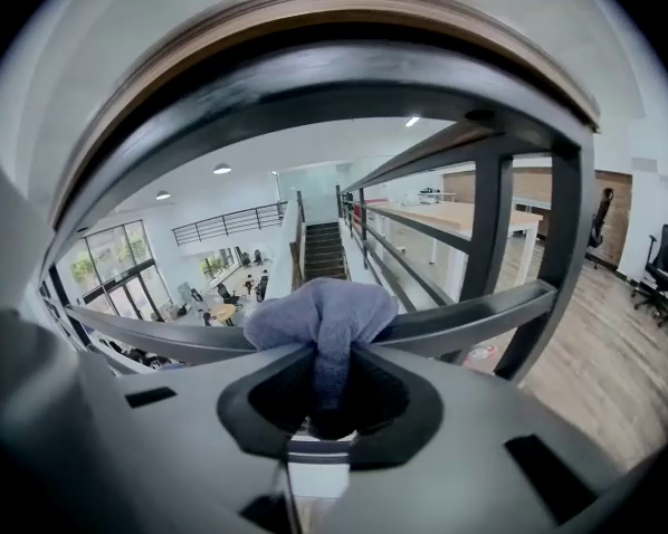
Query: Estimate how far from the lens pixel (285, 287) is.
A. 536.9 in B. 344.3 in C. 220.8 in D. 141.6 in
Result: D. 141.6 in
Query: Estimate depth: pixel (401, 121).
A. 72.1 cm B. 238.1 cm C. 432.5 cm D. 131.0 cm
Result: C. 432.5 cm
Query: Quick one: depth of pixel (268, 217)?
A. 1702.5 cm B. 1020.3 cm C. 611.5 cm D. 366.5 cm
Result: C. 611.5 cm
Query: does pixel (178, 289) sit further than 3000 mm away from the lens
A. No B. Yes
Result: B. Yes
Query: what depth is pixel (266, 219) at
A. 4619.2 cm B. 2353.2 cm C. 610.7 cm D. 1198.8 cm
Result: C. 610.7 cm
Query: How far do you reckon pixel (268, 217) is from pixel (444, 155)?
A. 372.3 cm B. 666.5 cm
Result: B. 666.5 cm
